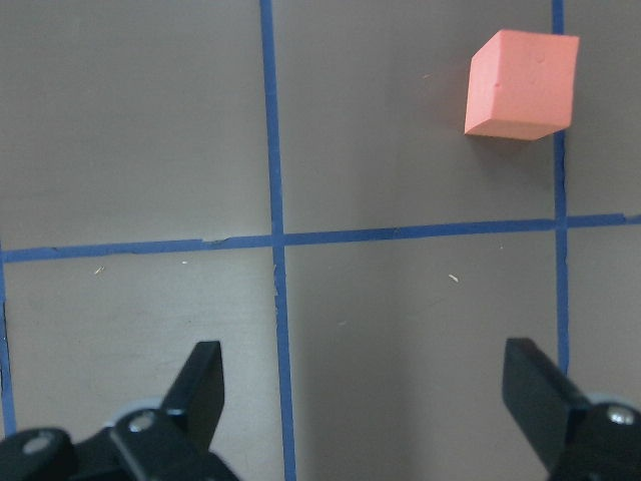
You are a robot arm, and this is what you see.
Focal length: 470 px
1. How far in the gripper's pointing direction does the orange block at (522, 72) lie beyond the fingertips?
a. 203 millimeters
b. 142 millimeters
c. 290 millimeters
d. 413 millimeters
a
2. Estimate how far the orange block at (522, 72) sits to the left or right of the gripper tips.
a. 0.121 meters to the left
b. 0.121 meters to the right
b
